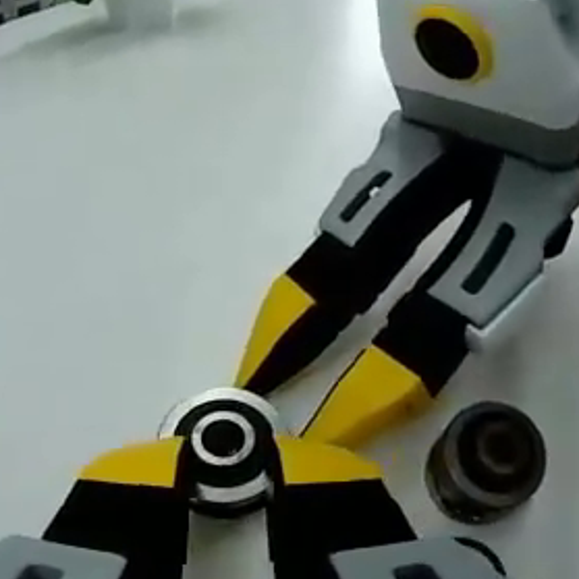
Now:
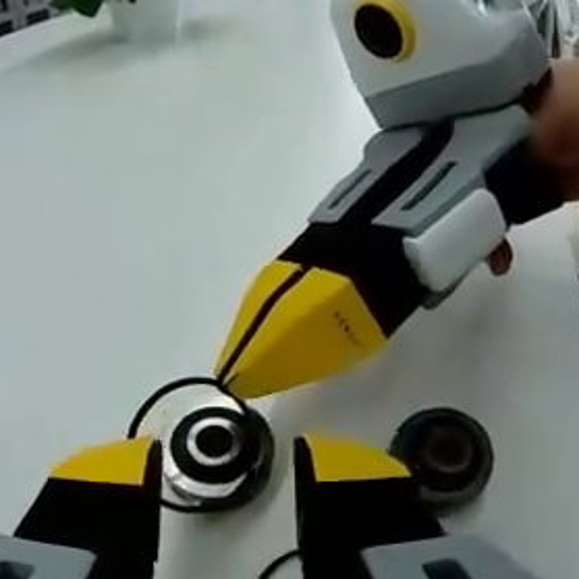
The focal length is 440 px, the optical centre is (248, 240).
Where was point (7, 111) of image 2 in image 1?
[0, 98]
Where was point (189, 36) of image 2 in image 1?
[185, 25]
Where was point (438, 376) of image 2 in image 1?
[478, 369]
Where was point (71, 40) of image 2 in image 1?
[65, 28]
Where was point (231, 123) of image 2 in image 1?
[237, 107]
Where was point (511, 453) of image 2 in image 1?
[559, 450]
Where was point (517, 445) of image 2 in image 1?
[567, 441]
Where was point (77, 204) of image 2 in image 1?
[76, 190]
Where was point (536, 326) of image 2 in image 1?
[569, 315]
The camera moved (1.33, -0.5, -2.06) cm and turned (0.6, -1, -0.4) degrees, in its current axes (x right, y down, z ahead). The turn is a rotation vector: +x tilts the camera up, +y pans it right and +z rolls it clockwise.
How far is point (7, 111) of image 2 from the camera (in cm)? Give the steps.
Match in image 1: (0, 98)
Lens distortion: too large to triangulate
Depth ≈ 46.4 cm
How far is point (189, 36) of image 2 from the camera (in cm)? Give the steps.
Match in image 1: (185, 25)
Lens distortion: too large to triangulate
Depth ≈ 72.8 cm
